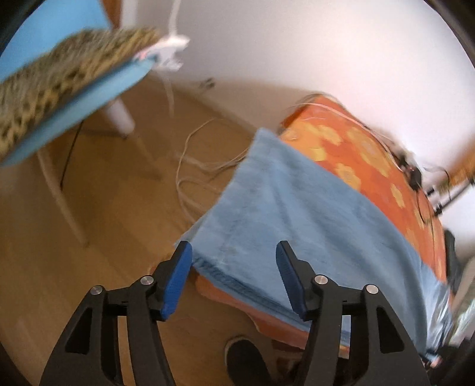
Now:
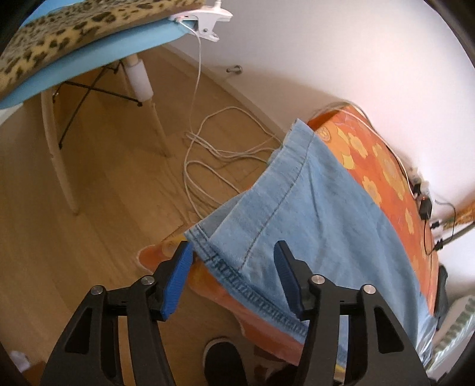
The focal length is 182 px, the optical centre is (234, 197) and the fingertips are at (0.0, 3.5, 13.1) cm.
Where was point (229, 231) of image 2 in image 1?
[203, 237]
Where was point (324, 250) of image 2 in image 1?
[294, 241]
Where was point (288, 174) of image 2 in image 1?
[250, 182]
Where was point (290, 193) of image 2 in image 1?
[255, 197]
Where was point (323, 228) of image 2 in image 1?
[291, 222]
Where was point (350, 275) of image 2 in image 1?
[329, 261]
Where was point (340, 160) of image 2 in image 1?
[308, 155]
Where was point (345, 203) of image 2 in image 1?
[312, 195]
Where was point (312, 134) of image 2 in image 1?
[275, 138]
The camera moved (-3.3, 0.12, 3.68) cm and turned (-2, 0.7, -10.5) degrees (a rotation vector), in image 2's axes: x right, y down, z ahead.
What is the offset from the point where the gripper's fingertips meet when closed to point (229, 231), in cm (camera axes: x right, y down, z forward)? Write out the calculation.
Match in image 1: (203, 237)
Lens distortion: small
With the camera's turn undone = (203, 237) rotated by (2, -0.7, 10.5) degrees = (195, 224)
Parallax in x = 195 − 229 = -34 px
Pixels from centre = 195 − 234 = -39 px
Depth = (focal length × move right − pixels from centre × move ahead) ÷ parallax = (182 × (-3.3) − (-39) × 3.68) ÷ (-34) = (-600.6 − (-143.52)) ÷ (-34) = -457.08 ÷ (-34) = 13.4 cm
Right of the camera = (x − centre x) × depth ÷ focal length = (229 − 234) × 13.4 ÷ 182 = -0.4 cm
Down from the camera = (y − centre y) × depth ÷ focal length = (231 − 197) × 13.4 ÷ 182 = 2.5 cm
From the fingertips = (right, down, depth) − fingertips = (-0.4, 2.5, 13.4) − (0.0, 3.5, 13.1) = (-0.4, -1.0, 0.3) cm
Between the fingers? maybe
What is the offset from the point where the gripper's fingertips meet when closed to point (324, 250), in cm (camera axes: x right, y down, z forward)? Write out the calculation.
Match in image 1: (294, 241)
Lens distortion: too large to triangulate
Depth by eye ≈ 15.5 cm
Right of the camera ≈ 8.8 cm
Down from the camera ≈ 5.2 cm
From the fingertips = (right, down, depth) − fingertips = (8.8, 5.2, 15.5) − (0.0, 3.5, 13.1) = (8.8, 1.7, 2.4) cm
Between the fingers? no
